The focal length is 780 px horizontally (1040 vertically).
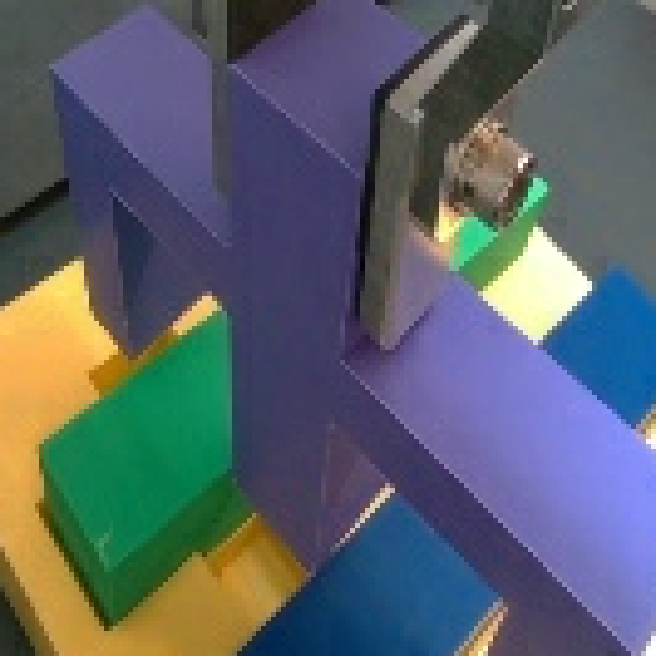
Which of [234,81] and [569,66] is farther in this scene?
[569,66]

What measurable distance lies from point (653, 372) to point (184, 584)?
0.163 meters

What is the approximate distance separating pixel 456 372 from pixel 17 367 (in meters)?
0.169

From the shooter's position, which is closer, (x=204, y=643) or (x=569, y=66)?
(x=204, y=643)

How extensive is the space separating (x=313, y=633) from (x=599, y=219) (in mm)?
293

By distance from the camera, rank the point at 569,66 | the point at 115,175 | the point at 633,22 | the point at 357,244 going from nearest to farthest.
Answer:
the point at 357,244
the point at 115,175
the point at 569,66
the point at 633,22

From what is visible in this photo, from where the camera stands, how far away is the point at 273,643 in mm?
194

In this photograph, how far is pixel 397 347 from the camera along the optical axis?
149 millimetres

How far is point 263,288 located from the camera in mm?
154

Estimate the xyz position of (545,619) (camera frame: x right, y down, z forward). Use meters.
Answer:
(0.037, 0.038, 0.133)

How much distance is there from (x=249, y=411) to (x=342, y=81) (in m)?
0.070

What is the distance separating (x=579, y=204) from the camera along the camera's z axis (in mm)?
430

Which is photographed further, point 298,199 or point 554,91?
point 554,91

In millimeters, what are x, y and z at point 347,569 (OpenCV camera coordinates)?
(5, 49, 208)

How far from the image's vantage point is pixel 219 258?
161mm

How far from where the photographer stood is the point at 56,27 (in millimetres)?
357

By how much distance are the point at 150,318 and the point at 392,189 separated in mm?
121

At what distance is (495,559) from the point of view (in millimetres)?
137

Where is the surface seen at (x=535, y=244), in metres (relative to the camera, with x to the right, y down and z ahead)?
(0.085, -0.026, 0.327)

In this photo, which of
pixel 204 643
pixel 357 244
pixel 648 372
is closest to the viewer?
pixel 357 244

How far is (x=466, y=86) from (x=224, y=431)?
13.5cm

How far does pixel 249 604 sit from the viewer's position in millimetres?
257

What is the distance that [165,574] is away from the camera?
0.742 feet
